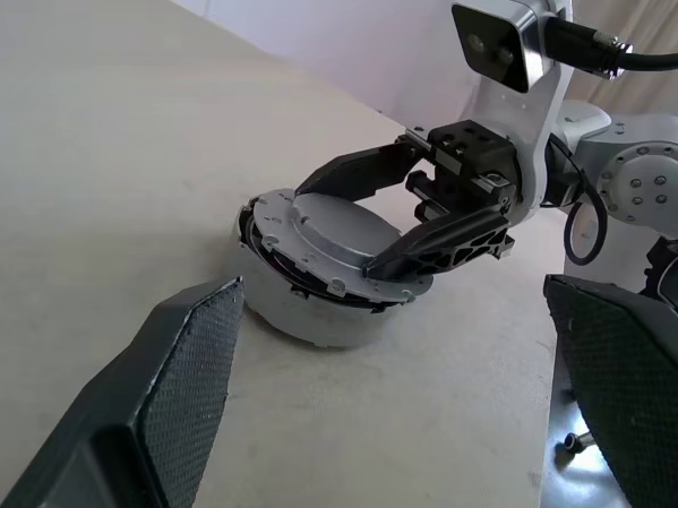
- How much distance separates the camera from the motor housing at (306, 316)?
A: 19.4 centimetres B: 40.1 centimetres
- A
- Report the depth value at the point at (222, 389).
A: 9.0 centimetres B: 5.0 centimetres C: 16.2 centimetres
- A
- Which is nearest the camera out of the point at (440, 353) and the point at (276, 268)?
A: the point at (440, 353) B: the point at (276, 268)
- B
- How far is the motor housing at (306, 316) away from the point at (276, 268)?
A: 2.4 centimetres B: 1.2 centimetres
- A
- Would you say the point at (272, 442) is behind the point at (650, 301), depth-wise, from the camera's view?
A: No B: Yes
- B
